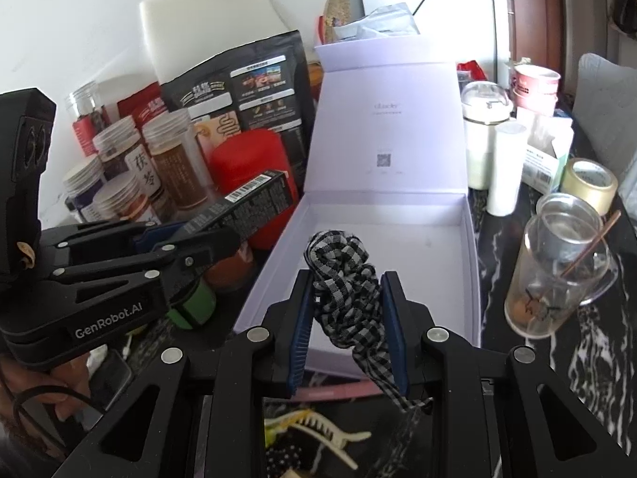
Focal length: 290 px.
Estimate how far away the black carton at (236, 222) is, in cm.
18.3
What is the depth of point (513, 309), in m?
0.23
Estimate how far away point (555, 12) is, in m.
2.22
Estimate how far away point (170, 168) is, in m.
0.27
